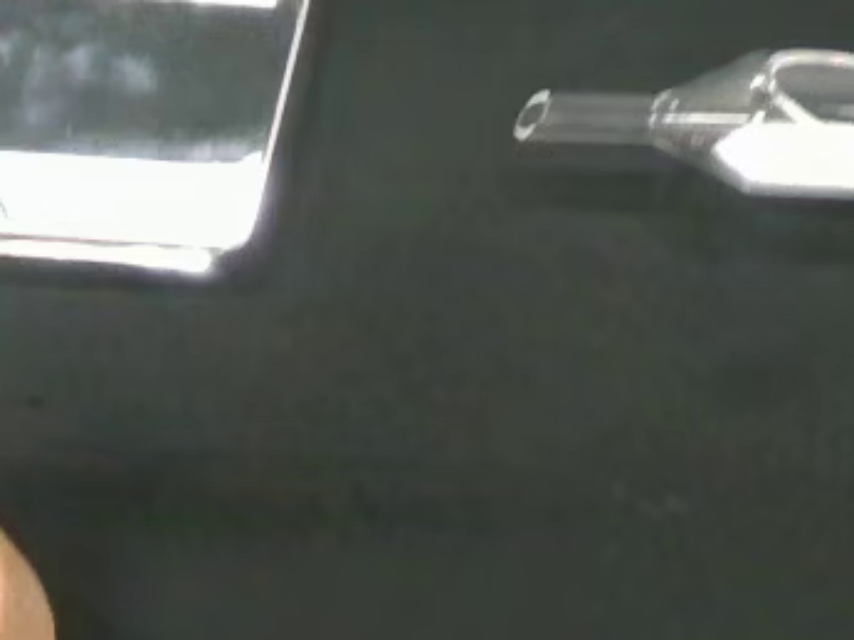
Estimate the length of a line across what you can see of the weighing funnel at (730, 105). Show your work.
True size ≈ 3.1 cm
Opposite edges: (725, 184), (733, 61)
Size in the image = √((733 - 725)² + (184 - 61)²) = 123 px
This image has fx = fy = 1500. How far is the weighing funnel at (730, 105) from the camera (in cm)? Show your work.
Distance = focal length · true size / size in the image = 1500 · 3.1 / 123 = 37.8 cm
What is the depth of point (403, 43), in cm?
41.6
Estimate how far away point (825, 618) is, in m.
0.326
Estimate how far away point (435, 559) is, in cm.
33.4
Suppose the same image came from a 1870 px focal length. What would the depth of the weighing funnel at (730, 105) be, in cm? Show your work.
Distance = focal length · true size / size in the image = 1870 · 3.1 / 123 = 47.1 cm
